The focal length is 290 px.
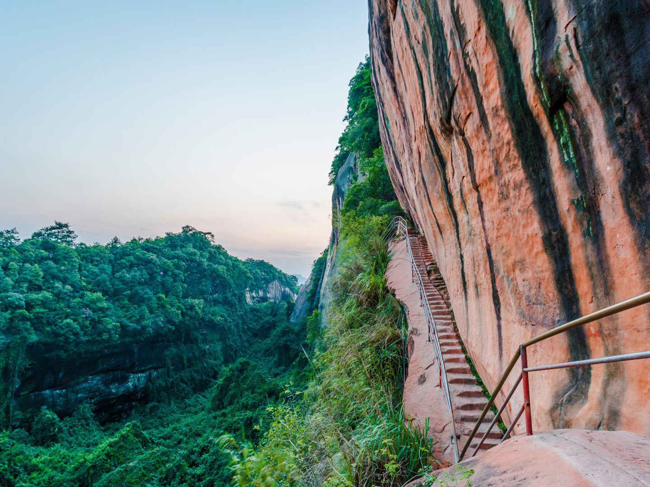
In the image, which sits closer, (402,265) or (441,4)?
(441,4)

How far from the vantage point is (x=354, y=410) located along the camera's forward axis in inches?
177

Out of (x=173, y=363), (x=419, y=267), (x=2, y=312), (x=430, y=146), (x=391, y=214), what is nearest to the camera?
(x=430, y=146)

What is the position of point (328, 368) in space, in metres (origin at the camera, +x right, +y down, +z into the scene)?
(0.05, 2.62, 6.09)

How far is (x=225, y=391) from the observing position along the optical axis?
18240 mm

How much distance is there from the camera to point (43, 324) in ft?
57.8

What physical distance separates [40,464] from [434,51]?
18048 mm

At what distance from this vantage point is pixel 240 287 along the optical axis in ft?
127

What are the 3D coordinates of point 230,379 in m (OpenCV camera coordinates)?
(-6.16, 8.80, 18.49)

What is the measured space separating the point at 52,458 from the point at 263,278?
125 feet

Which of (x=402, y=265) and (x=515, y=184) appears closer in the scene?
(x=515, y=184)

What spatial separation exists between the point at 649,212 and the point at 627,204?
0.12 meters

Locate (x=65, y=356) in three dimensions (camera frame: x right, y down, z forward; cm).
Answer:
(-1722, 753, 1818)

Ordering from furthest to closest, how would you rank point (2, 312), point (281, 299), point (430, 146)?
1. point (281, 299)
2. point (2, 312)
3. point (430, 146)

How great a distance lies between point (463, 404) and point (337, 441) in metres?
1.60

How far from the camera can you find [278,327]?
104 feet

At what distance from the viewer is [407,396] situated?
4.17 m

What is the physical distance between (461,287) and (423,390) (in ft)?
5.12

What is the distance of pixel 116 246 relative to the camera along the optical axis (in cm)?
2759

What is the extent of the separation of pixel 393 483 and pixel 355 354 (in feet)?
8.87

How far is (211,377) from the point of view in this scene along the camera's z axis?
2603cm

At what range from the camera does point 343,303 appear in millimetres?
8682

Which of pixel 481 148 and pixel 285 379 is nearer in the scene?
pixel 481 148
